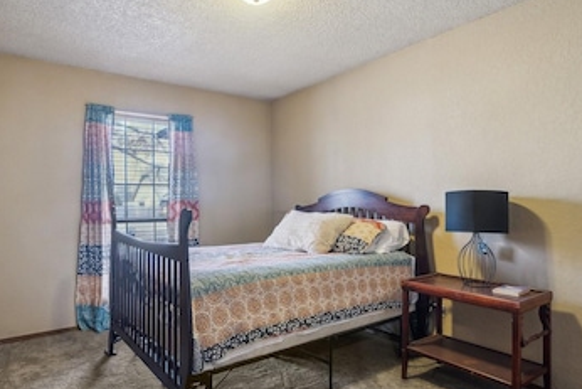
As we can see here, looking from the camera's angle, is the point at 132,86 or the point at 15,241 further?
the point at 132,86

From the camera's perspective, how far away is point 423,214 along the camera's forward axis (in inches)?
127

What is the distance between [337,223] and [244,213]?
164 centimetres

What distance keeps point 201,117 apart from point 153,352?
278cm

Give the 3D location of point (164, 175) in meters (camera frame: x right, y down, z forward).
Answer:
(-1.38, -0.19, 4.13)

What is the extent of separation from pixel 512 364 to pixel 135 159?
3.54 m

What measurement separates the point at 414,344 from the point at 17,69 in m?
3.90

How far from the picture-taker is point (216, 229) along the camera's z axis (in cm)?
444

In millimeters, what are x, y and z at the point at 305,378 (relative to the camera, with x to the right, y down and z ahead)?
(79, 1255, 2687)

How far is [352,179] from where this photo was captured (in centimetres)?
393

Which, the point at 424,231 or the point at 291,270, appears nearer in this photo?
the point at 291,270

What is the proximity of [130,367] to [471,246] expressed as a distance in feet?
8.63

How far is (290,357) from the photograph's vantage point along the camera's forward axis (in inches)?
120

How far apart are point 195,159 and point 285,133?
44.1 inches

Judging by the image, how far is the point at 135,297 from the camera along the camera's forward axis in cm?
255

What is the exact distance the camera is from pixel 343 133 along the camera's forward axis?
4.03m

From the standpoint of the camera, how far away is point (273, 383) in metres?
2.60

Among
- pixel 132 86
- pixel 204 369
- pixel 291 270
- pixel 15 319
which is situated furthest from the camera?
pixel 132 86

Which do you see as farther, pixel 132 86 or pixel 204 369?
pixel 132 86

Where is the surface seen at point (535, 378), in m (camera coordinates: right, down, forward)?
(1.36, 1.04, 2.33)

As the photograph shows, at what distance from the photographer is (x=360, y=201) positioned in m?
3.75

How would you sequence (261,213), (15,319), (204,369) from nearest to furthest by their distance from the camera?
(204,369)
(15,319)
(261,213)

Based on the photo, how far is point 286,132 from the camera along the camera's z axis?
4.74 m
